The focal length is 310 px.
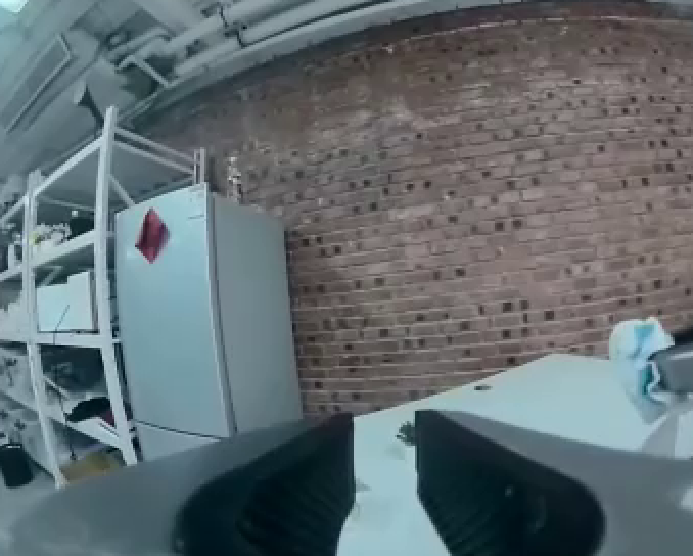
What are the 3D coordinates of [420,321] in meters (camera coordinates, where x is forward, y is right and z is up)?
(1.268, 0.307, -0.188)

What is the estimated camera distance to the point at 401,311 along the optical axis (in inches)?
50.82

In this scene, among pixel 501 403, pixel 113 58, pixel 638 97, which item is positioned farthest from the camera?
pixel 113 58

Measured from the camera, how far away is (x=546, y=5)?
1003 millimetres

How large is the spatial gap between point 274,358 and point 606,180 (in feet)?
5.103

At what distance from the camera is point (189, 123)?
1.655 meters

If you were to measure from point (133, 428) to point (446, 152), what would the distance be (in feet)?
5.634

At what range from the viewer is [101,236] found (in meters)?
1.023

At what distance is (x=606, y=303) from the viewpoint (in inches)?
40.10

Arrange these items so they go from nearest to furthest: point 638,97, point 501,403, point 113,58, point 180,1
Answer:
point 501,403 < point 638,97 < point 180,1 < point 113,58

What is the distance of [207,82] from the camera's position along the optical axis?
5.259ft

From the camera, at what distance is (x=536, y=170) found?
3.575 feet

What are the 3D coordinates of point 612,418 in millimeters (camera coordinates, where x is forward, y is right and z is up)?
(541, 603, -339)

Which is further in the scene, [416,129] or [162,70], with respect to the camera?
[162,70]

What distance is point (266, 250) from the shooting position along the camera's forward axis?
4.053ft

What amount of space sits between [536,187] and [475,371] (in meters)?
0.806

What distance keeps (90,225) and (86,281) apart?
25.4cm

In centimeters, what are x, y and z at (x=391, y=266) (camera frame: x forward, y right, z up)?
(129.8, 19.1, 4.7)

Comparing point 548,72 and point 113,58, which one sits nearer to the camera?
point 548,72

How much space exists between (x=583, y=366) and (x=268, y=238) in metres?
1.285

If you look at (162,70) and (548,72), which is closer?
(548,72)

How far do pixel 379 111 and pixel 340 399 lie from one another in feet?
4.412

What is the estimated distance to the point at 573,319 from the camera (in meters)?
1.066
